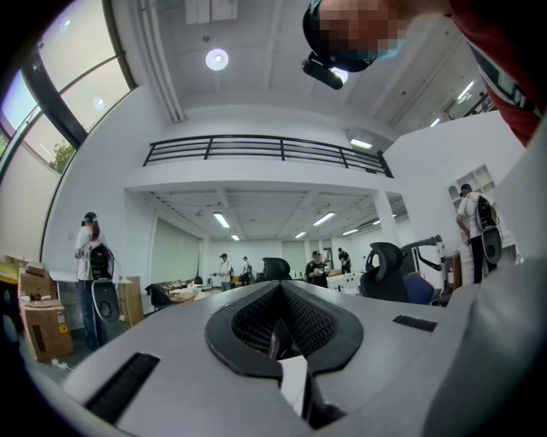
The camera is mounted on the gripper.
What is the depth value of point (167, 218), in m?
~2.927 meters.
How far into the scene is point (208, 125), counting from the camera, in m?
~2.535 meters.
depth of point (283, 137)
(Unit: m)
~2.492 meters.
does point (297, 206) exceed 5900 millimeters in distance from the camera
No.
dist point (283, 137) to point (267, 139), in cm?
~33.0 centimeters.
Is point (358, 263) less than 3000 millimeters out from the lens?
No.
